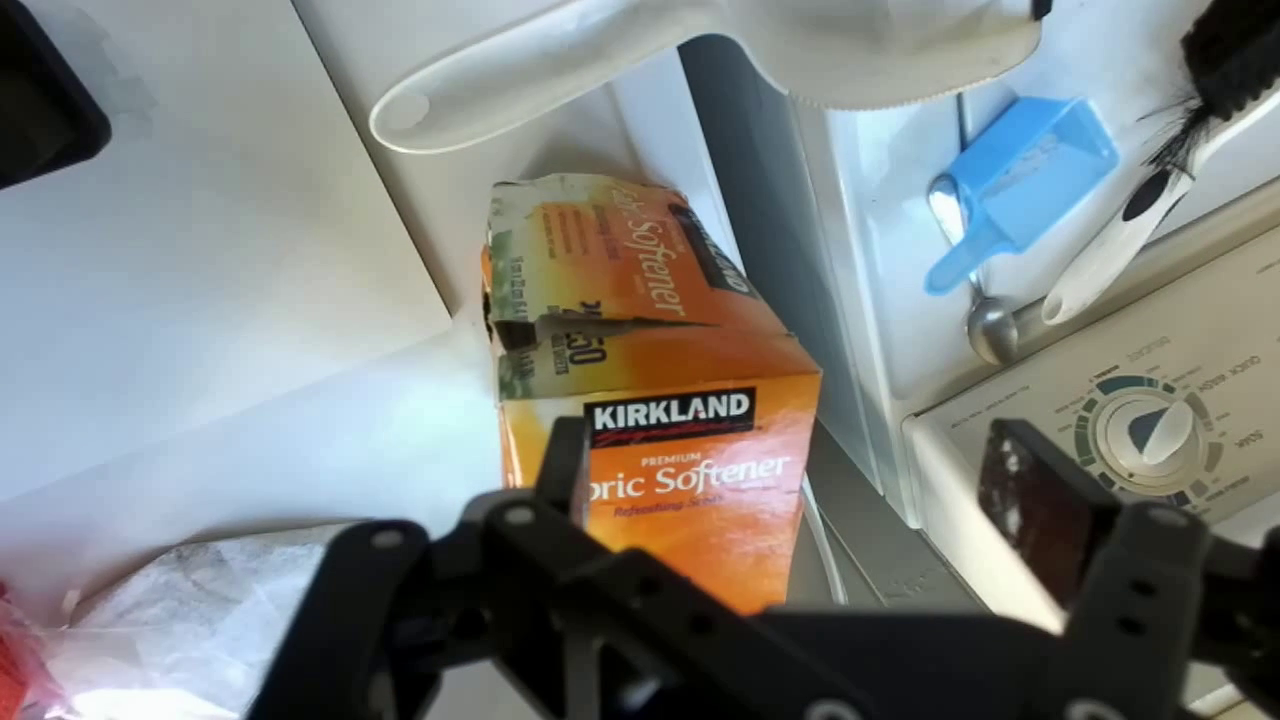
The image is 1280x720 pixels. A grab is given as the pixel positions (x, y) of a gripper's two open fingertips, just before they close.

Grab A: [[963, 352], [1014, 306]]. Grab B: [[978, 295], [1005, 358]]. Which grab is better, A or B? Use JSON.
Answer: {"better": "A", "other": "blocked"}

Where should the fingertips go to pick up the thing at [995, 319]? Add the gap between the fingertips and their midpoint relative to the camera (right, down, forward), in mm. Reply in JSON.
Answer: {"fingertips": [[957, 353], [1019, 309]], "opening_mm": 53, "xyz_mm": [244, -22, 522]}

